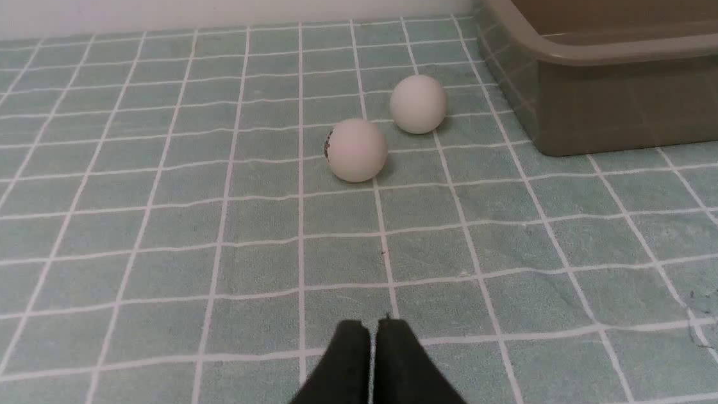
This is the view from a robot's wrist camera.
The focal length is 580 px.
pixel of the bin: <626, 102>
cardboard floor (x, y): not found
